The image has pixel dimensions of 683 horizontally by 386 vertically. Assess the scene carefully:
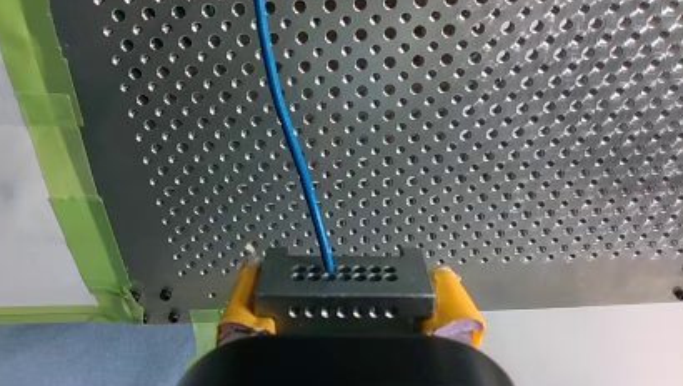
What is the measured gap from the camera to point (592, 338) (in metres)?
0.668

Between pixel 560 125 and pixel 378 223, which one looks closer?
pixel 560 125

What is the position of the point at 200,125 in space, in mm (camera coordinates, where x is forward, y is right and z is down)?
(385, -108, -51)

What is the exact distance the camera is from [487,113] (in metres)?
0.383

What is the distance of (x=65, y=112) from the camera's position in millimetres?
375

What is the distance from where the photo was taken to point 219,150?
1.296ft

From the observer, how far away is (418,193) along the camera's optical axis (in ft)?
1.383

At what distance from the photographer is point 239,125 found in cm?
38.3

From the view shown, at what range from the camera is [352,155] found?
0.400 m

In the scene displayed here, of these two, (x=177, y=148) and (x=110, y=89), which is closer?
(x=110, y=89)

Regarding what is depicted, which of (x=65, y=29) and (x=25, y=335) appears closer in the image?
(x=65, y=29)

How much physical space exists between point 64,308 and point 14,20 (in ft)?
0.935

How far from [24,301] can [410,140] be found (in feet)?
1.326

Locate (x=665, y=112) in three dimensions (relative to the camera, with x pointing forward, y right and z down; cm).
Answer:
(38.9, 25.0, -6.2)

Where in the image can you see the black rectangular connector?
(343, 285)

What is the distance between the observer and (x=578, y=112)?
38.4cm

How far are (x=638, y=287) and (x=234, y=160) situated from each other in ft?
1.323

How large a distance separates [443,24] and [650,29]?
14.4cm
